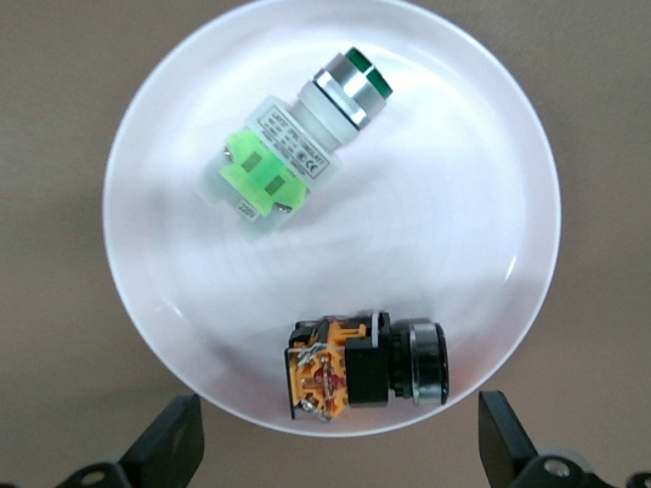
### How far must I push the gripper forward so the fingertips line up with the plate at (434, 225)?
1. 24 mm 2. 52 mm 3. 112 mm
2.

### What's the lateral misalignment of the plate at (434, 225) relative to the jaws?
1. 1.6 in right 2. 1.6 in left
1.

